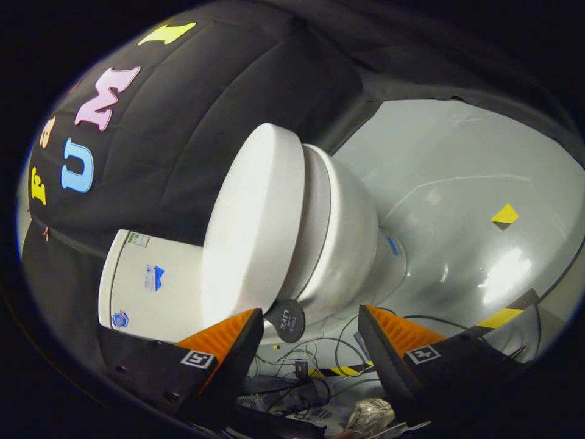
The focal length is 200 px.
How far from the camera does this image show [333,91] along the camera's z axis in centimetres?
65.4

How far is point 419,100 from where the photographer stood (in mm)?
518

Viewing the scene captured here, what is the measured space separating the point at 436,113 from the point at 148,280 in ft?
3.45

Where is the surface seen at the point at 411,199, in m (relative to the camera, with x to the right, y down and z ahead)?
(0.337, -0.071, 0.498)

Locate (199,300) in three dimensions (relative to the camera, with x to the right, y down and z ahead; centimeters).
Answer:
(-24.2, 23.2, 42.9)

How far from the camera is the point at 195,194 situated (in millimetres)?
816

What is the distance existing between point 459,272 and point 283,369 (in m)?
0.76

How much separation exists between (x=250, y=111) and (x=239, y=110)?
4.0 centimetres

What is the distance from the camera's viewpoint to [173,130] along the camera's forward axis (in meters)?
0.59

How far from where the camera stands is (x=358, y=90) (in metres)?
0.67

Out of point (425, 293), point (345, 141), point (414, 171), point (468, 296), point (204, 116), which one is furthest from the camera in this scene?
point (345, 141)

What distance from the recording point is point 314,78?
23.39 inches

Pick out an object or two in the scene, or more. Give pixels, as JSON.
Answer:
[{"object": "smooth white plastic toilet lid", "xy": [254, 225]}]

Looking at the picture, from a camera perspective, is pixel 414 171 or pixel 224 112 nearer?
pixel 414 171

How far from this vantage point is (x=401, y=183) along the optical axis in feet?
1.76

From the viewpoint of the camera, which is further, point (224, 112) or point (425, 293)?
point (224, 112)

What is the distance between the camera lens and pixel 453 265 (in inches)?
13.50

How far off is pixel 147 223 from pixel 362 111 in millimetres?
1189
